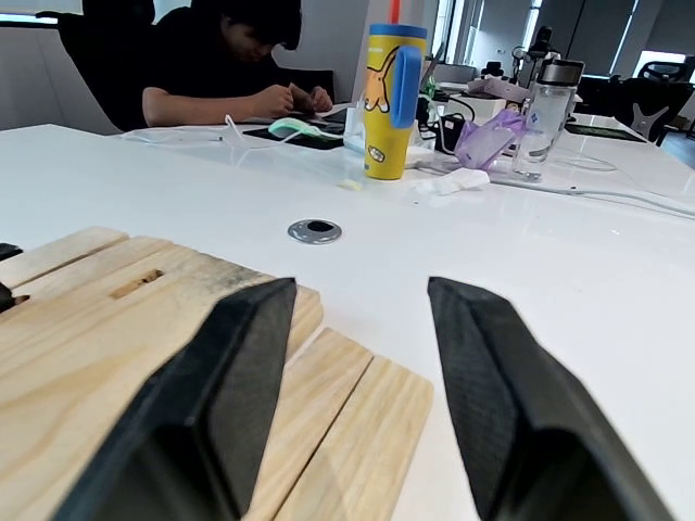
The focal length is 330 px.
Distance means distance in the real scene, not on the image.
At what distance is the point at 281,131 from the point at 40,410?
754mm

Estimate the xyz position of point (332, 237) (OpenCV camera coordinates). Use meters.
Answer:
(-0.021, -0.042, 0.352)

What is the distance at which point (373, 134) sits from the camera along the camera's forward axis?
1.732ft

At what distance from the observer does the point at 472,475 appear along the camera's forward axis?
7.1 cm

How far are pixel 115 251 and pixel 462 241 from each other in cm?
32.6

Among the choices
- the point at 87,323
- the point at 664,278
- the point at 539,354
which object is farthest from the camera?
the point at 664,278

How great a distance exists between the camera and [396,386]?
171mm

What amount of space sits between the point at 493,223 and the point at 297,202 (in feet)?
0.84

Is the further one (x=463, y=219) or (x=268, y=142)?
(x=268, y=142)

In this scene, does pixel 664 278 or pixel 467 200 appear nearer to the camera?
pixel 664 278

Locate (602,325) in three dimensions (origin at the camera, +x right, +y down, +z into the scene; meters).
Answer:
(0.194, 0.038, 0.256)

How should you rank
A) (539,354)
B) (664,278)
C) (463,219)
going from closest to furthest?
(539,354) → (664,278) → (463,219)

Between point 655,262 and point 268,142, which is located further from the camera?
point 268,142

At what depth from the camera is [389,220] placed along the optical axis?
408mm

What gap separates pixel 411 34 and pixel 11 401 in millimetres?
545

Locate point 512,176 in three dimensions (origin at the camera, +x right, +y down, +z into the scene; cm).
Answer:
(28.9, -18.1, 59.8)

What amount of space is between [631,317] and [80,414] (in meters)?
0.36

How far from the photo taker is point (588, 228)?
42.3 cm

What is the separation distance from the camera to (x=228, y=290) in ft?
0.72

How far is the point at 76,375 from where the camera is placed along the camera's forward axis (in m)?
0.15

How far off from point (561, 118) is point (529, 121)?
0.161 feet

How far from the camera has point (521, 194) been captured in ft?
1.73

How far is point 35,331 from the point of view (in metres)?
0.17
